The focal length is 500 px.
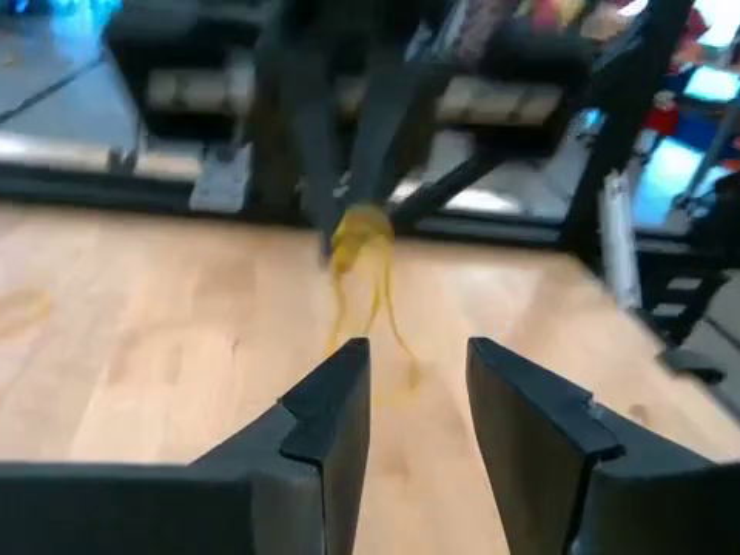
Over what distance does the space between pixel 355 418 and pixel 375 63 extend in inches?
5.54

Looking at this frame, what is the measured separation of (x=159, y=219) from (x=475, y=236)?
1.120 feet

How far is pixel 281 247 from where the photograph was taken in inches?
19.53

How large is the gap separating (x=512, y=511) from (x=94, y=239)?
18.07 inches

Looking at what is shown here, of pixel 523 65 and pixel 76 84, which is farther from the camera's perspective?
pixel 76 84

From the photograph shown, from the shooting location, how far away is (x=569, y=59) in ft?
0.61

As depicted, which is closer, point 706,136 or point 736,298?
point 736,298

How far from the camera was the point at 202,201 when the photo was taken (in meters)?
0.51

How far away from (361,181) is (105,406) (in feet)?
0.74

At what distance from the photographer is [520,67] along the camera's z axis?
191 mm

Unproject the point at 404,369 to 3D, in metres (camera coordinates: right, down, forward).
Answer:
(0.026, 0.068, 0.371)

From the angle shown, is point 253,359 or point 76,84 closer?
point 253,359

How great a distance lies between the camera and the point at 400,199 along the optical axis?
563 millimetres

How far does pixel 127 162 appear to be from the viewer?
57.3 cm

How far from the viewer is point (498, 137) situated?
8.65 inches

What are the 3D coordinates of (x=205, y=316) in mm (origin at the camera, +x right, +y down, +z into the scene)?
(-126, 30, 382)

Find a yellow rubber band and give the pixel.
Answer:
[363,227]

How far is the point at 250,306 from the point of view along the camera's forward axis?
404 millimetres
